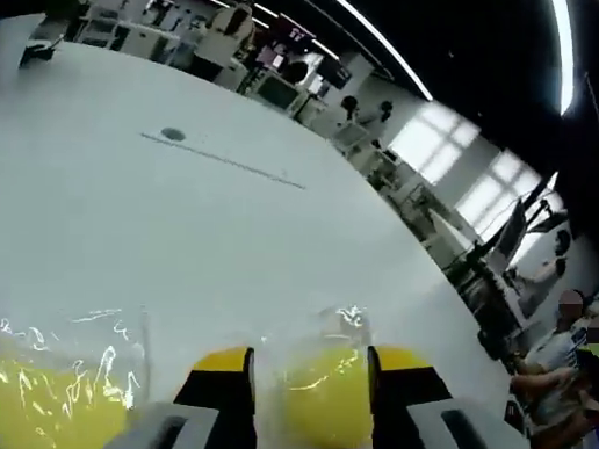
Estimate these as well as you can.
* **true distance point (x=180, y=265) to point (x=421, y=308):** 38 centimeters.
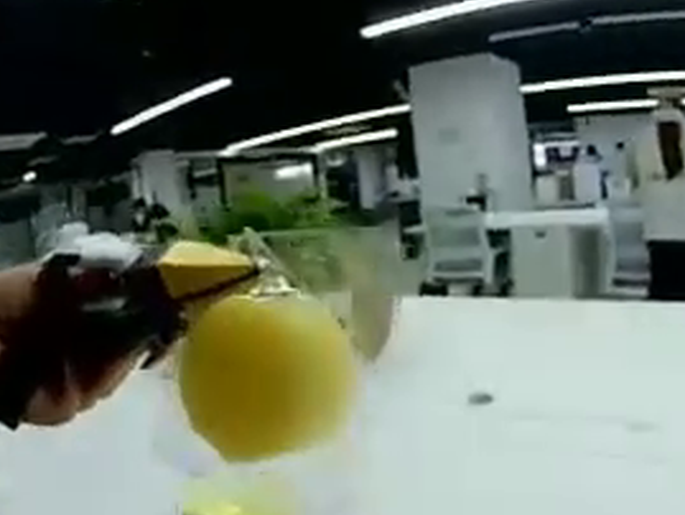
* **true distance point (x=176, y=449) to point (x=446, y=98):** 536 centimeters.
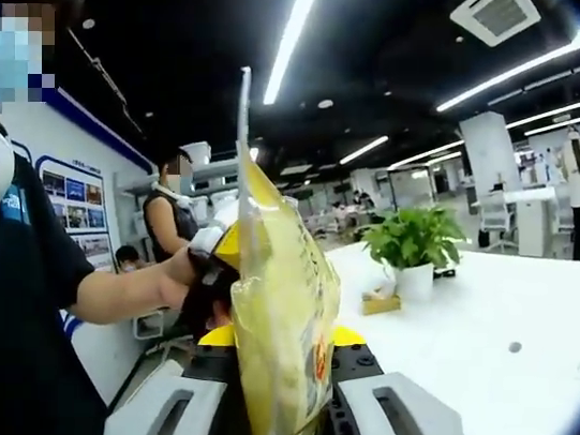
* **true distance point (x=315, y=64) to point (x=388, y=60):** 100 centimeters.
